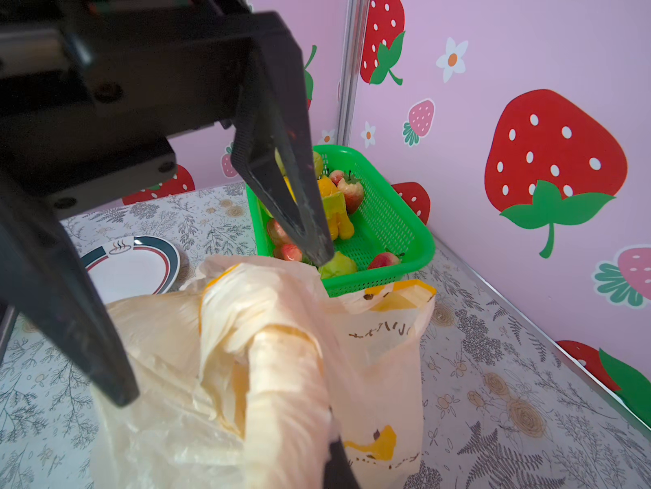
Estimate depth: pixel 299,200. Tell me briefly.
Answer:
Estimated at 10.6 cm.
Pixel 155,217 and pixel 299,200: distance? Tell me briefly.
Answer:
Around 57.6 cm.
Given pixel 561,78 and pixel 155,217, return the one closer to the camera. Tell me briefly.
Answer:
Pixel 561,78.
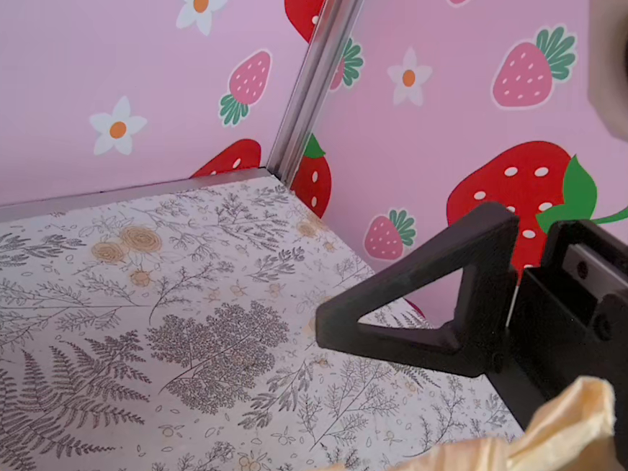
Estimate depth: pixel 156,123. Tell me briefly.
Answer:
Estimated at 60.1 cm.
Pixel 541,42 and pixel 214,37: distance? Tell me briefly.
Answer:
Around 36.1 cm.
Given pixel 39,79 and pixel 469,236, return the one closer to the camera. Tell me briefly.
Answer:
Pixel 469,236.
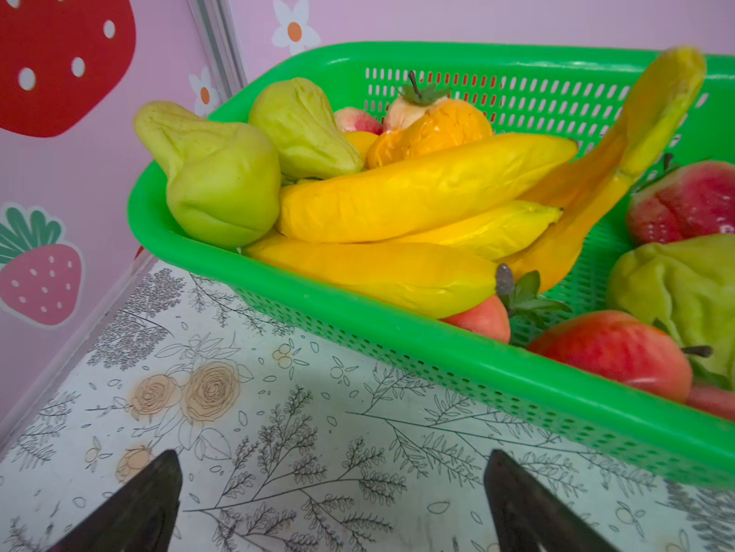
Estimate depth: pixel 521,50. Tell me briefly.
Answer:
Estimated at 25.7 cm.
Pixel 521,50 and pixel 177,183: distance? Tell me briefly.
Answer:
Around 26.5 cm.
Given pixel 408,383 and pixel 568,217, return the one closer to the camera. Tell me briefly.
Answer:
Pixel 568,217.
